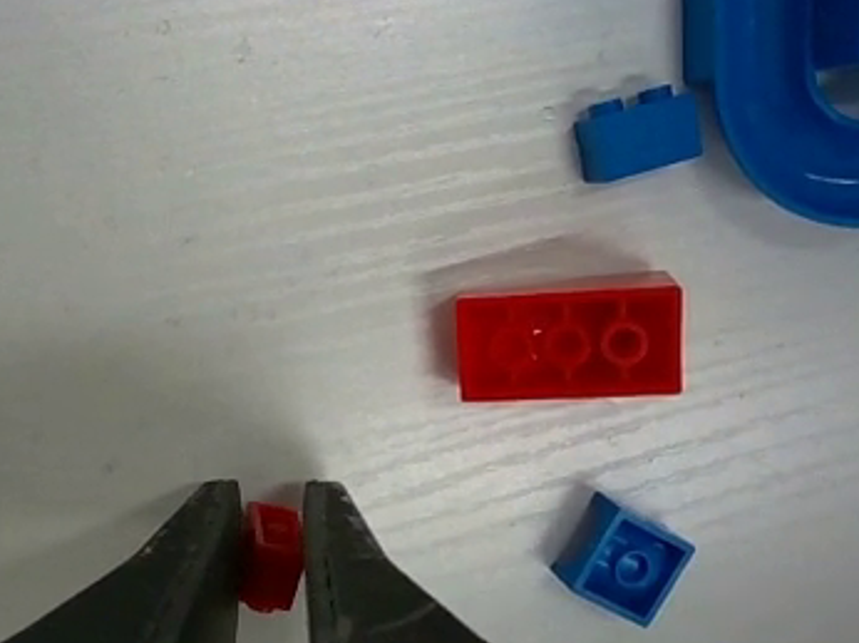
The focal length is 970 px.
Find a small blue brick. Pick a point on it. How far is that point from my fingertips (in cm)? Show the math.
Where the fingertips would meet: pixel (285, 502), depth ≈ 14.9 cm
Small blue brick: pixel (624, 562), depth ≈ 16.0 cm
Forward = object depth - fingertip depth = 16.0 - 14.9 = 1.1 cm
Right of the fingertips ≈ 5.5 cm
Down from the fingertips ≈ 1.1 cm
Total distance = sqrt(forward^2 + right^2 + down^2) = sqrt(1.1^2 + 5.5^2 + 1.1^2) = 5.7 cm
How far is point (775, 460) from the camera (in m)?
0.17
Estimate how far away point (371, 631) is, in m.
0.09
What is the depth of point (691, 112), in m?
0.14
